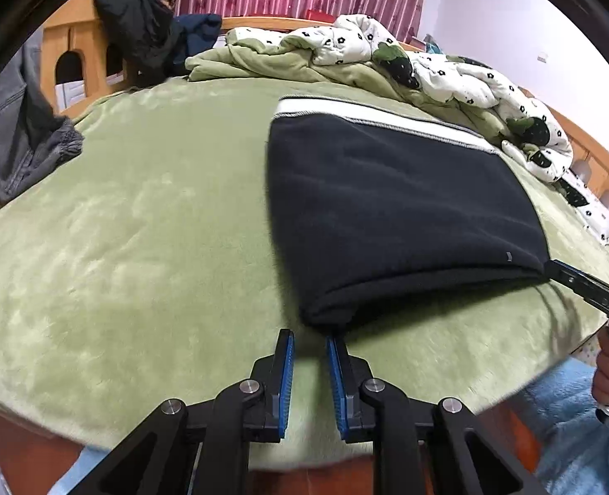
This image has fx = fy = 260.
estimated depth of the green bed at <146, 233> = 6.2 inches
pixel of the folded black pants = <395, 208>
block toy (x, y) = Can't see any block toy
